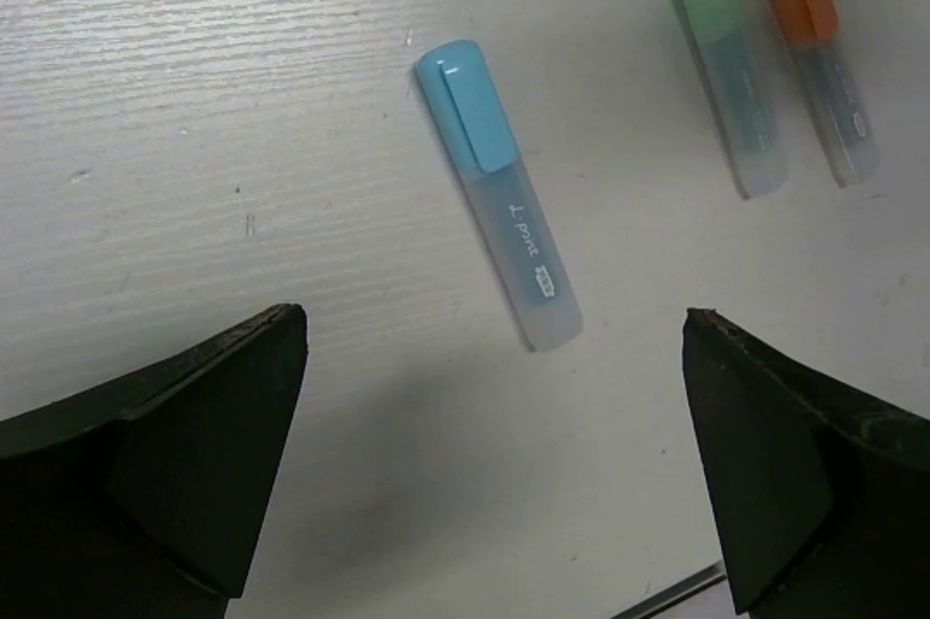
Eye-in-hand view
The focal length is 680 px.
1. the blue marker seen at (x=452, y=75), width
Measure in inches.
Looks like 0.9 in.
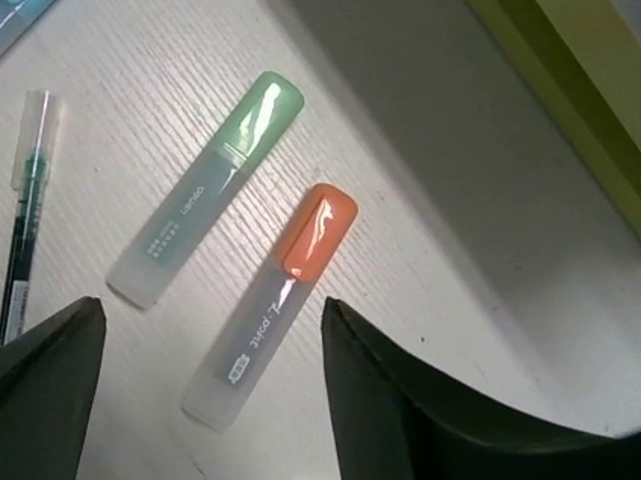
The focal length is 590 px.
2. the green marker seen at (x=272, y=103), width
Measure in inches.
Looks like 0.9 in.
